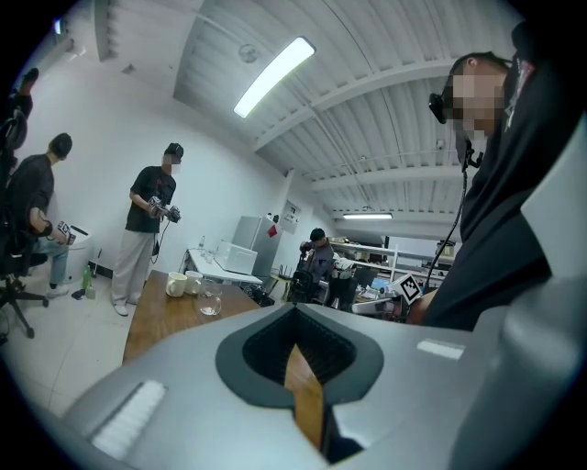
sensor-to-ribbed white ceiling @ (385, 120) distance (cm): 124
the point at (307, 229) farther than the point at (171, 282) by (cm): 279
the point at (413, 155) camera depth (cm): 152
